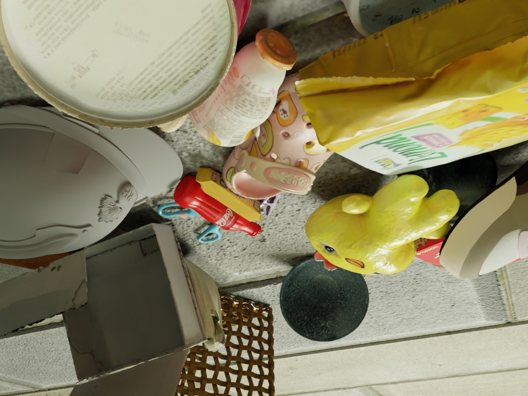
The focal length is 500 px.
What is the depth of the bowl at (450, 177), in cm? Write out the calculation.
Edges: (404, 174), (497, 171)
Actual size ≈ 10.6 cm
Size in the image = √((497 - 404)² + (174 - 171)²) = 93 px
Distance = focal length · actual size / size in the image = 500 · 10.6 / 93 = 57.0 cm
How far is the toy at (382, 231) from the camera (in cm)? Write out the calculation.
Edges: (313, 247), (459, 200)
Actual size ≈ 17.4 cm
Size in the image = √((459 - 313)² + (247 - 200)²) = 153 px
Distance = focal length · actual size / size in the image = 500 · 17.4 / 153 = 56.9 cm
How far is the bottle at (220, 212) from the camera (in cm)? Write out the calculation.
Edges: (180, 179), (257, 236)
Actual size ≈ 11.3 cm
Size in the image = √((257 - 180)² + (236 - 179)²) = 96 px
Distance = focal length · actual size / size in the image = 500 · 11.3 / 96 = 58.9 cm
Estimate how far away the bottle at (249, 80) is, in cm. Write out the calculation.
Edges: (286, 38), (207, 140)
Actual size ≈ 10.8 cm
Size in the image = √((286 - 207)² + (140 - 38)²) = 129 px
Distance = focal length · actual size / size in the image = 500 · 10.8 / 129 = 41.9 cm
